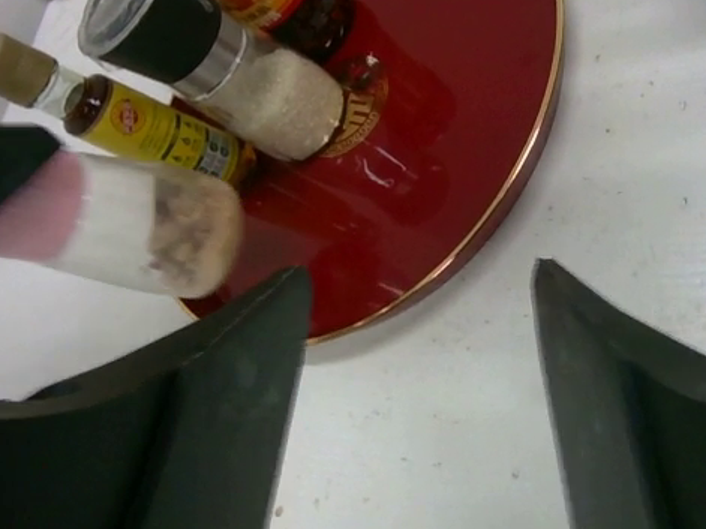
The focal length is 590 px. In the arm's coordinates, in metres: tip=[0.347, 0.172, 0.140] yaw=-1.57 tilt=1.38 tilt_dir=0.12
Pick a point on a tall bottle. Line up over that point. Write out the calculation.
Tall bottle: at (102, 111)
Where the gripper would land: (581, 358)
Gap right in the picture ≈ -0.202 m
Gap up in the picture ≈ 0.130 m
Picture right, in the arm's axes = (cos(yaw), sin(yaw)) = (cos(-1.57), sin(-1.57)) = (0.001, -1.000)
Picture up, in the arm's axes = (-sin(yaw), cos(yaw)) = (1.000, 0.001)
Move = gap right × picture right + gap up × picture up = -0.202 × (0.001, -1.000) + 0.130 × (1.000, 0.001) = (0.130, 0.202) m
Goal = tip + move = (0.347, 0.172) + (0.130, 0.202) = (0.477, 0.374) m
Length of the move = √(0.130² + 0.202²) = 0.240 m
Lined up before the move (within 0.02 m)? 0.240 ≥ 0.02, so no
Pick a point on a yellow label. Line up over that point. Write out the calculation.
Yellow label: at (143, 129)
Where the gripper would land: (581, 358)
Gap right in the picture ≈ -0.201 m
Gap up in the picture ≈ 0.131 m
Picture right, in the arm's axes = (cos(yaw), sin(yaw)) = (cos(-1.57), sin(-1.57)) = (0.001, -1.000)
Picture up, in the arm's axes = (-sin(yaw), cos(yaw)) = (1.000, 0.001)
Move = gap right × picture right + gap up × picture up = -0.201 × (0.001, -1.000) + 0.131 × (1.000, 0.001) = (0.131, 0.201) m
Goal = tip + move = (0.347, 0.172) + (0.131, 0.201) = (0.478, 0.373) m
Length of the move = √(0.131² + 0.201²) = 0.240 m
Lined up before the move (within 0.02 m)? 0.240 ≥ 0.02, so no
